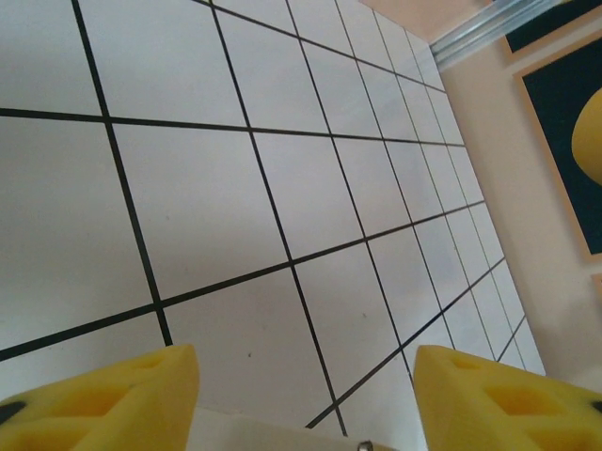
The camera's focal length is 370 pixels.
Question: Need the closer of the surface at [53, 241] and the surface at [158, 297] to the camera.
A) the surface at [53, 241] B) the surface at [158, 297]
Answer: A

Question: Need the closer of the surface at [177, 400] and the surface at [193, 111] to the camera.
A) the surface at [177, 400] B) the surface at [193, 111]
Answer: A

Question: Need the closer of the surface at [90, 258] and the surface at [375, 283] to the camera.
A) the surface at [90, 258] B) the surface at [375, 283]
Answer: A

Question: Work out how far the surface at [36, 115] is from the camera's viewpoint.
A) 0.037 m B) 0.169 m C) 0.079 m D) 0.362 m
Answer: B

